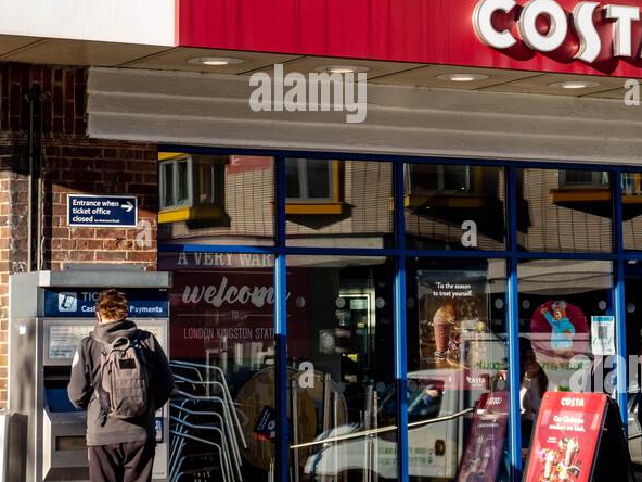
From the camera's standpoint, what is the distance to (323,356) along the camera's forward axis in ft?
42.6

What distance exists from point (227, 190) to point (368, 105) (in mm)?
1347

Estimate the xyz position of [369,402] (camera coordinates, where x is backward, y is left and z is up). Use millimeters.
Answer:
(-13178, -382, -1273)

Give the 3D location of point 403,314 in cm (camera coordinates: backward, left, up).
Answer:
(-1327, -66, -58)

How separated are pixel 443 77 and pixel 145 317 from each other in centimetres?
316

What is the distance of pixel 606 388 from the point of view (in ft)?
46.4

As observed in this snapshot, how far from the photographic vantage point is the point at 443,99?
13.3 meters

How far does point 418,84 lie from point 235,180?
65.3 inches

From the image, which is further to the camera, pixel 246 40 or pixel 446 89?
pixel 446 89

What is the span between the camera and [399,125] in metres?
13.1

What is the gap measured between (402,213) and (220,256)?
1.65m

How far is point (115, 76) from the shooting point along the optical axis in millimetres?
11986

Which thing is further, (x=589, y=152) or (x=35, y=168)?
(x=589, y=152)

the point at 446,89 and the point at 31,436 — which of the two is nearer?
the point at 31,436

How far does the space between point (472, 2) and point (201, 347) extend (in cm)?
328

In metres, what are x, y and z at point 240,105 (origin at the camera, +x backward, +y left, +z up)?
(-12.45, 0.61, 1.02)

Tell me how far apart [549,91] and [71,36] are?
449 cm

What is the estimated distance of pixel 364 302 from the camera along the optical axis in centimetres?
1316

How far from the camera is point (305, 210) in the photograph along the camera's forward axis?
12898mm

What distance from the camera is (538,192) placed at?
13.9 metres

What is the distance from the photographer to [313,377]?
1293cm
